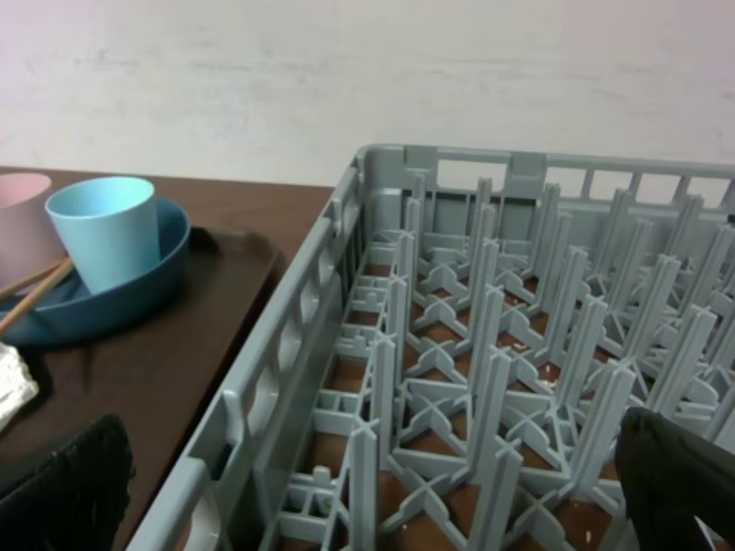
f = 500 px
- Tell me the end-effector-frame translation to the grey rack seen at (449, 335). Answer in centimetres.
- Go 6.4 cm to the right, 12.5 cm down and 24.6 cm forward.
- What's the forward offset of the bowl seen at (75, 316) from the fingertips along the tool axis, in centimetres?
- About 22.3 cm, forward only.
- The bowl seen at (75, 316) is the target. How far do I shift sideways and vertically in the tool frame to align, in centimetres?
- To center the bowl seen at (75, 316) on the tool axis, the gripper moves 19.7 cm to the left and 9.6 cm down.
